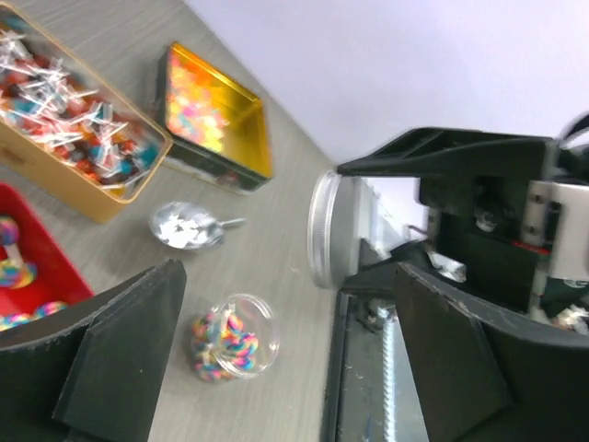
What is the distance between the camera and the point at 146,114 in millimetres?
457

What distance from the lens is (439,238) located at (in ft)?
0.932

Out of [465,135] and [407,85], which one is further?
[407,85]

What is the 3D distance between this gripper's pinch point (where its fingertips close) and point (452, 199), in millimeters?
164

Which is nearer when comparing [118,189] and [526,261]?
[526,261]

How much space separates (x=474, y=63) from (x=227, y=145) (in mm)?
496

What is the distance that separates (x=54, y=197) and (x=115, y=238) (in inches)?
2.54

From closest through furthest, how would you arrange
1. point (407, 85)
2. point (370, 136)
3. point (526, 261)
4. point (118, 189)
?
point (526, 261), point (118, 189), point (407, 85), point (370, 136)

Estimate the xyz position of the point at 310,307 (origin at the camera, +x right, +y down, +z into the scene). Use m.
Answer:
(0.023, 0.127, 0.547)

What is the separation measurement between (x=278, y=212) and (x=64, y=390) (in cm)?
51.9

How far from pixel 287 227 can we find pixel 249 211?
8.0 centimetres

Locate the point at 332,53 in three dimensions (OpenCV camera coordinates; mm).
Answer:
(74, -334, 711)

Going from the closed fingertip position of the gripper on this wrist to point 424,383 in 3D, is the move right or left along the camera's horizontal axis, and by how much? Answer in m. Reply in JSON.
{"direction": "right", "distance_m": 0.044}

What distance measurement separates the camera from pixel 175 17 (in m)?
0.600

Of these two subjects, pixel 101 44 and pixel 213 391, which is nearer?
pixel 213 391

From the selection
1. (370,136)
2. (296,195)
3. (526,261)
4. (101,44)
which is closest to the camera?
(526,261)

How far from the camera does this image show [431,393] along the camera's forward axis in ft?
0.358

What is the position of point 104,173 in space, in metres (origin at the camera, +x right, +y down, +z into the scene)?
(-0.195, -0.051, 0.367)

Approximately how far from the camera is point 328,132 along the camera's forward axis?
0.818 meters

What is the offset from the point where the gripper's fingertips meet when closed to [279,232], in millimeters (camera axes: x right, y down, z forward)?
(-22, -3, 416)

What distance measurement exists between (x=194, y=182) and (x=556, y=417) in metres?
0.457

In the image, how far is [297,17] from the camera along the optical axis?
0.678 metres

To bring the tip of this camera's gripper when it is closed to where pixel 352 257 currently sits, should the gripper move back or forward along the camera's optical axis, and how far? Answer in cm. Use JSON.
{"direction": "forward", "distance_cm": 12.5}

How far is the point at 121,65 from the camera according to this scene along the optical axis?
464 millimetres

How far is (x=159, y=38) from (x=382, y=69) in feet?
1.367

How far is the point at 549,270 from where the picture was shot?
21.9 cm

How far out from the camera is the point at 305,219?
63.8cm
